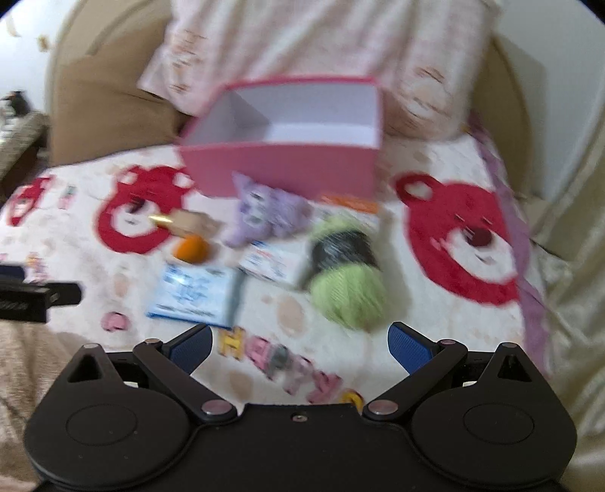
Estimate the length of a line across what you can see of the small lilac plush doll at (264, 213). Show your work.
Actual span ≈ 9.8 cm
Opposite edges: (237, 210), (309, 219)
Span in pixels = √((309 − 237)² + (219 − 210)²) = 73 px
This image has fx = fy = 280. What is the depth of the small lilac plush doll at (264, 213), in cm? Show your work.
Depth = focal length × actual span / span in pixels = 280 × 9.8 / 73 = 37.6 cm
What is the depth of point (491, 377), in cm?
6.3
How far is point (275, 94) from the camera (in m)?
0.467
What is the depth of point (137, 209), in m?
0.432
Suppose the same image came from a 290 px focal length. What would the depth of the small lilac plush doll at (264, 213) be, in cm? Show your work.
Depth = focal length × actual span / span in pixels = 290 × 9.8 / 73 = 38.9 cm
